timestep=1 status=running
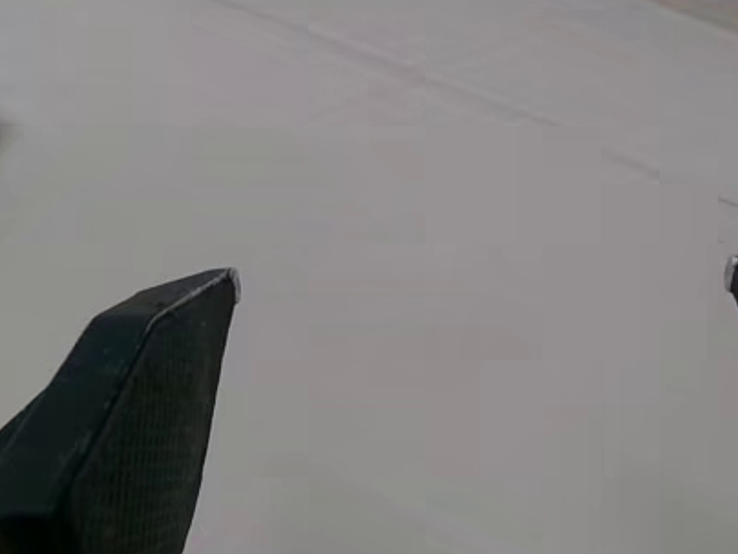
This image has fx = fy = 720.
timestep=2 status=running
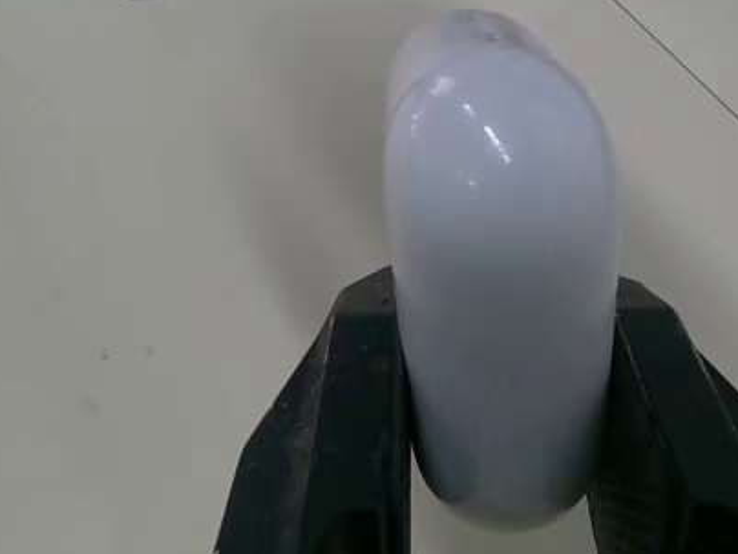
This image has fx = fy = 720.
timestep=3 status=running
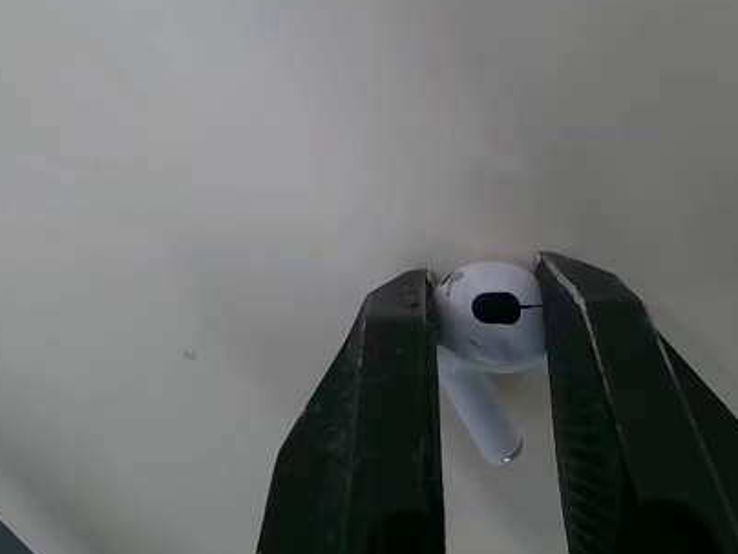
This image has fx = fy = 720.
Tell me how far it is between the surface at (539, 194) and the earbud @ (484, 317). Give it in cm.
2.0 cm.
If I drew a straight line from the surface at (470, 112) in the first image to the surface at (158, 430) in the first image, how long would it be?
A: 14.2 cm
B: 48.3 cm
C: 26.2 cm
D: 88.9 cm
C
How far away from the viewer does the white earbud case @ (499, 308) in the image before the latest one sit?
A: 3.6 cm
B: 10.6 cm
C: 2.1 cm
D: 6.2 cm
D
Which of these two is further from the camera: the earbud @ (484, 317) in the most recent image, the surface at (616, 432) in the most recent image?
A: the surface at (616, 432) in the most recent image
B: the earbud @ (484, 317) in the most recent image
B
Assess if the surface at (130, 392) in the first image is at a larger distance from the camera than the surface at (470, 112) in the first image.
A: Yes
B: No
B
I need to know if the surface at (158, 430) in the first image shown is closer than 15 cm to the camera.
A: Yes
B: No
A
